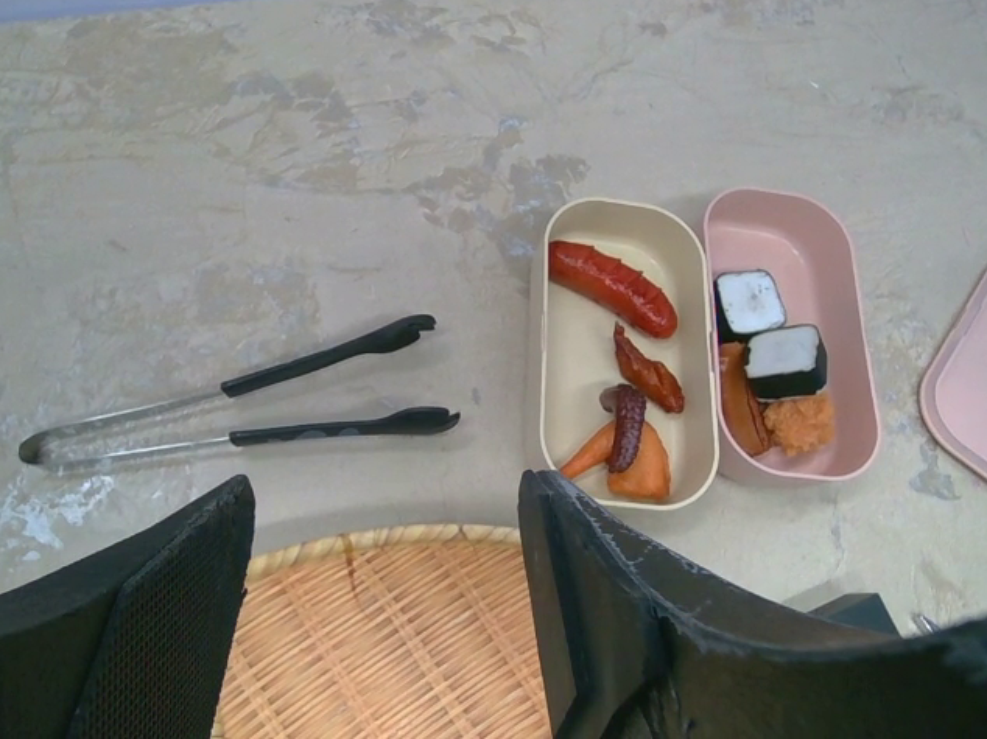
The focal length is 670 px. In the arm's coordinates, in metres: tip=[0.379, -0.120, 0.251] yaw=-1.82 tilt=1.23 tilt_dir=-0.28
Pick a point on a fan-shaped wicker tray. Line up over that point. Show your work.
Fan-shaped wicker tray: pixel (383, 649)
Where the gripper would land: (375, 573)
Gap right in the picture ~ 0.006 m
Gap up in the picture ~ -0.037 m
Picture right, in the arm's axes = (cos(yaw), sin(yaw)) = (cos(-1.82), sin(-1.82)) = (-0.247, -0.969)
Picture up, in the arm's axes = (-sin(yaw), cos(yaw)) = (0.969, -0.247)
Move = gap right * picture right + gap up * picture up = 0.006 * (-0.247, -0.969) + (-0.037) * (0.969, -0.247) = (-0.037, 0.003) m
New position = tip + move = (0.379, -0.120) + (-0.037, 0.003) = (0.342, -0.117) m
Distance to move = sqrt((-0.037)**2 + 0.003**2) = 0.037 m
Lined up already (within 0.02 m)? 0.037 >= 0.02, so no
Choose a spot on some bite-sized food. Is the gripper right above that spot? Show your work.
Bite-sized food: pixel (586, 271)
Where the gripper would land: (375, 573)
Gap right in the picture ~ 0.123 m
Gap up in the picture ~ 0.179 m
Picture right, in the arm's axes = (cos(yaw), sin(yaw)) = (cos(-1.82), sin(-1.82)) = (-0.247, -0.969)
Picture up, in the arm's axes = (-sin(yaw), cos(yaw)) = (0.969, -0.247)
Move = gap right * picture right + gap up * picture up = 0.123 * (-0.247, -0.969) + 0.179 * (0.969, -0.247) = (0.143, -0.163) m
New position = tip + move = (0.379, -0.120) + (0.143, -0.163) = (0.522, -0.283) m
Distance to move = sqrt(0.143**2 + (-0.163)**2) = 0.217 m
Lined up (within 0.02 m)? 0.217 >= 0.02, so no
